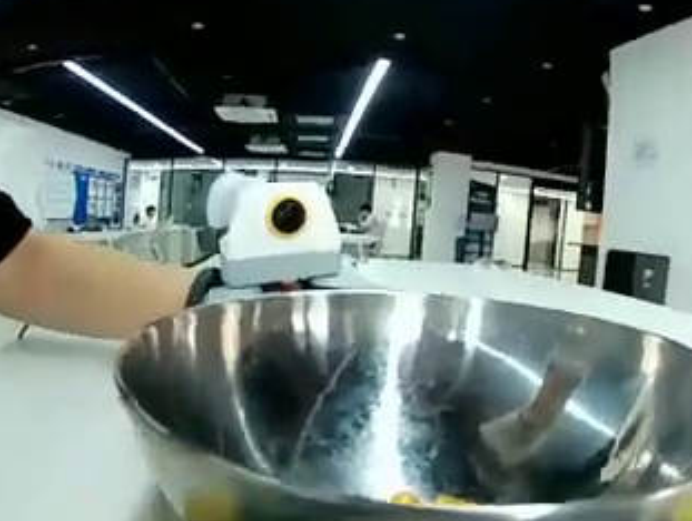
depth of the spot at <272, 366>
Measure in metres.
0.20 m
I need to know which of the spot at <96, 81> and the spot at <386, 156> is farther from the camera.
The spot at <386, 156>
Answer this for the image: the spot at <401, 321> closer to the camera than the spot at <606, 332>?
No
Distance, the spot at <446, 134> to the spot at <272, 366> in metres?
6.01 m
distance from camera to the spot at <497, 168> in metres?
5.66 m
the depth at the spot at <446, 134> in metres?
5.83 m
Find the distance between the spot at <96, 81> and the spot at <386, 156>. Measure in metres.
3.97 m
